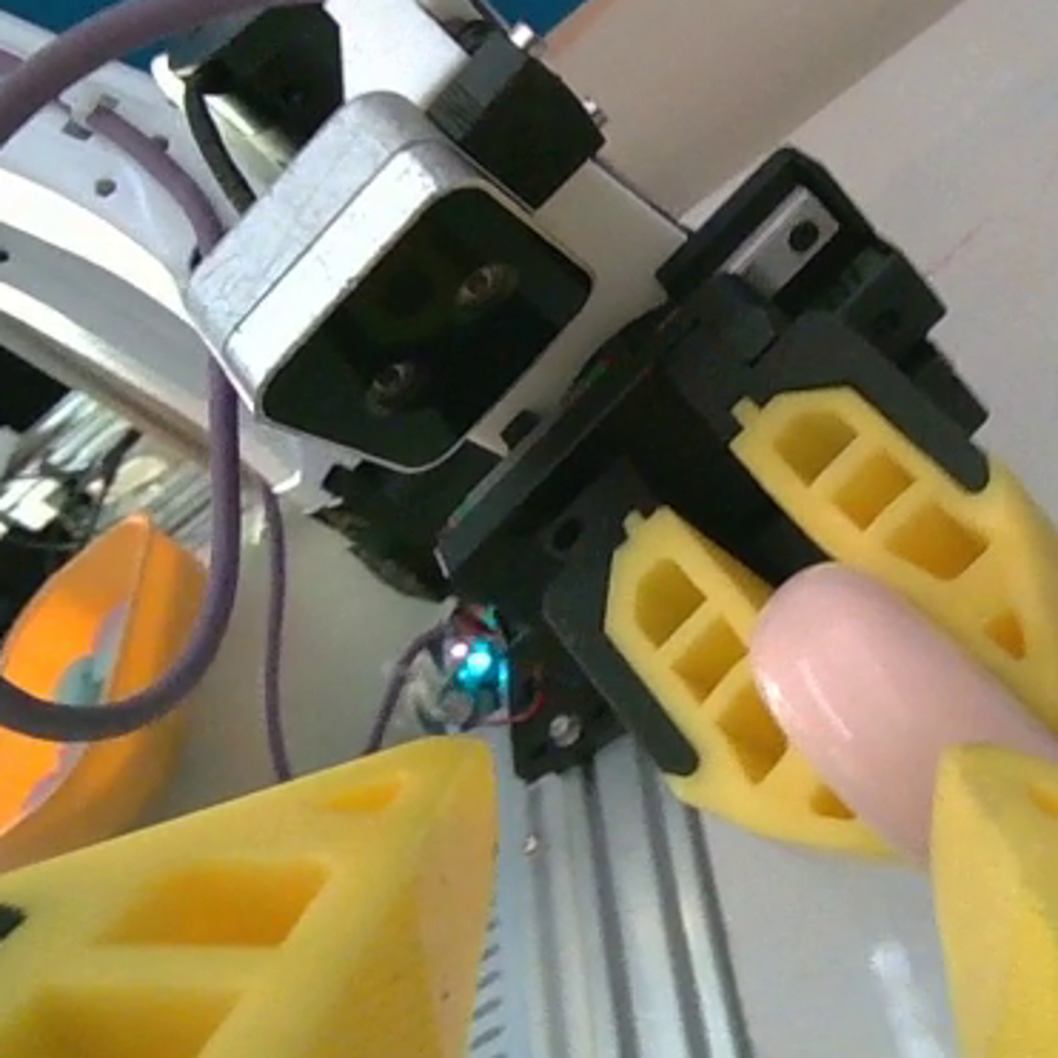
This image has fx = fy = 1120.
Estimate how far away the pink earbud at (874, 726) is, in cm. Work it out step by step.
Real span: about 2.0 cm
Edges: (824, 777), (953, 648)
Span in the image = sqrt((953 - 824)^2 + (777 - 648)^2) = 182 px
Distance from the camera = focal length * real span / span in the image = 1120 * 2.0 / 182 = 12.3 cm
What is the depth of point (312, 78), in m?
0.218
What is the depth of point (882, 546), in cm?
15.5
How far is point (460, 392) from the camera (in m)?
0.162
